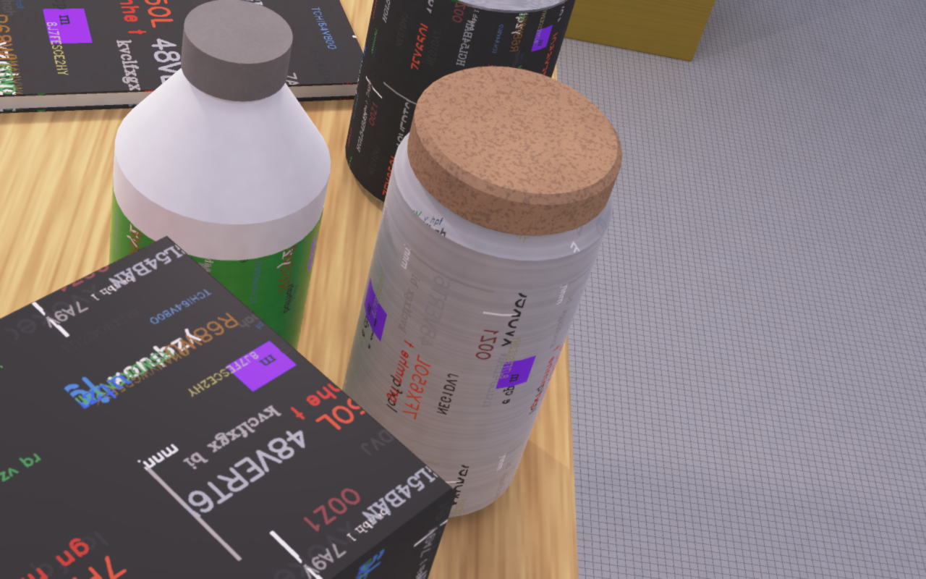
The jar at (481, 269) has a depth from the camera of 38.5 cm.
The z-distance from the camera to the spot at pixel (542, 54) is 52.5 cm.
The depth of the spot at pixel (708, 140) is 226.8 cm.
The distance from the camera to the spot at pixel (4, 87) is 56.3 cm.
Seen from the camera, the spot at pixel (673, 224) lies further off than the spot at pixel (521, 496) by about 161.7 cm.
The distance from the camera to the spot at pixel (375, 244) is 42.1 cm.
The distance from the camera to the spot at pixel (869, 102) is 244.7 cm.
The distance from the spot at pixel (4, 87) to the jar at (481, 269) is 26.9 cm.
